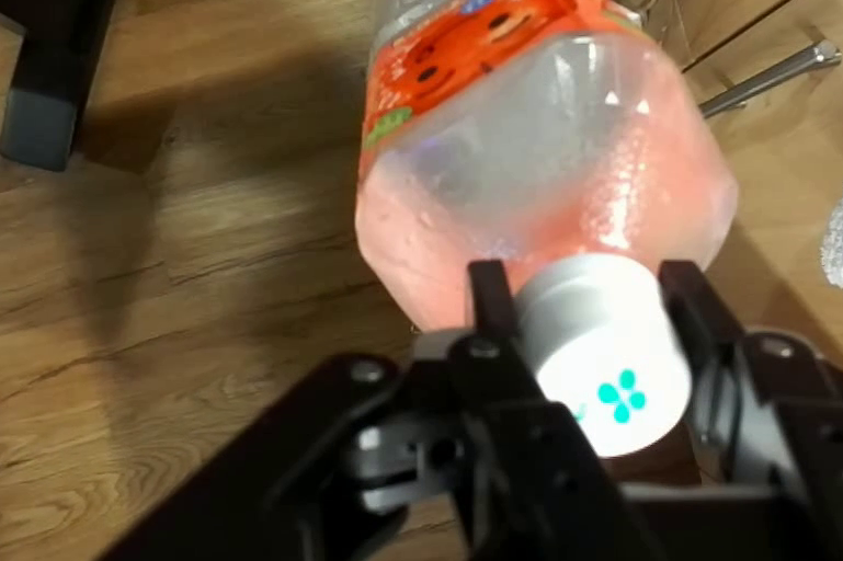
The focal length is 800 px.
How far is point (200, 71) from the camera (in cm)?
101.6
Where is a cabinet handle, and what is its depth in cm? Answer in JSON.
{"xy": [820, 56], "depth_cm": 41.5}
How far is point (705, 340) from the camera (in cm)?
14.1
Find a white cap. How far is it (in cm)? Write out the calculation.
Position in the image: (601, 348)
Edges: (568, 257), (639, 449)
Size in pixels = √((639 - 568)² + (449 - 257)²) = 205 px
Real size ≈ 3.9 cm
Depth = focal length · real size / size in pixels = 800 · 3.9 / 205 = 15.2 cm
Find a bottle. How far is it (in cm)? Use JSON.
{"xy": [543, 165], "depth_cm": 18.0}
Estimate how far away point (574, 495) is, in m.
0.087
